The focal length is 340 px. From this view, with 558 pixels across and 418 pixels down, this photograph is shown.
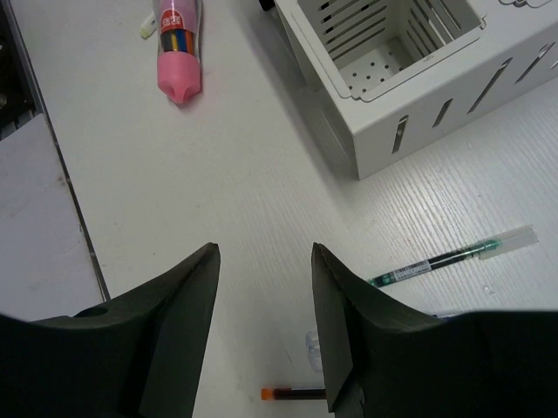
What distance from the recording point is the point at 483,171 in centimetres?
28.4

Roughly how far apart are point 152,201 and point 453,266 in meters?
0.299

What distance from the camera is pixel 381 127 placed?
7.71 inches

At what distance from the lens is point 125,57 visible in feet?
1.304

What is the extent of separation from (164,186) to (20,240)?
200mm

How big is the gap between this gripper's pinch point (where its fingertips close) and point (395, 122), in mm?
114

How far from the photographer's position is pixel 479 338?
3.3 centimetres

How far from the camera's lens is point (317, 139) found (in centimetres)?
32.5

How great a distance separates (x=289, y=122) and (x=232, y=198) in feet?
0.308

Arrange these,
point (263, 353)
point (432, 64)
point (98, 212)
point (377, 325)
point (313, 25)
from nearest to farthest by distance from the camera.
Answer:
point (377, 325), point (432, 64), point (313, 25), point (263, 353), point (98, 212)

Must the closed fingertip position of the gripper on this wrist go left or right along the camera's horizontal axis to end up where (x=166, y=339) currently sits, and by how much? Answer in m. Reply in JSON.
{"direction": "left", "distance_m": 0.021}

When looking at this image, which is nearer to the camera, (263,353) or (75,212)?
(263,353)

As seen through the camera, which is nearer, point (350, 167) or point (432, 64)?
point (432, 64)

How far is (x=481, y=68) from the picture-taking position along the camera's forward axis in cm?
18.1

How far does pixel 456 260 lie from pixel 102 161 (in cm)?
37.8

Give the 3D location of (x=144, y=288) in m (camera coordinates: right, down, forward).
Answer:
(-0.037, 0.020, 0.093)

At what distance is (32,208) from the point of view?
0.404 metres

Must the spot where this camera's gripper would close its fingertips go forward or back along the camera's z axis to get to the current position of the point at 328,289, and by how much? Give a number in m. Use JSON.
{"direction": "back", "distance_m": 0.046}

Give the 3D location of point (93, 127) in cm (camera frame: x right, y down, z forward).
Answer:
(-21.8, -10.2, 39.8)

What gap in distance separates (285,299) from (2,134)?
42.2 cm

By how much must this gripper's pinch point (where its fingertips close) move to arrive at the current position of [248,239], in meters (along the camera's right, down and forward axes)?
(-0.024, 0.008, 0.182)

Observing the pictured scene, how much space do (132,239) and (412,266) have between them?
0.923 feet

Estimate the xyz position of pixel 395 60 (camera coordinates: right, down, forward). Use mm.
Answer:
(99, -131, 289)

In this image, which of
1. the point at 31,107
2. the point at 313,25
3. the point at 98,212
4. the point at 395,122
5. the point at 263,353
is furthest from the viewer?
the point at 31,107

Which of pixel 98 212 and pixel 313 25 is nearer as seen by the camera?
pixel 313 25

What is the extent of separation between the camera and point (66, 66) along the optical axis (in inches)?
16.56

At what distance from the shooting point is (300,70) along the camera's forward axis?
1.107ft
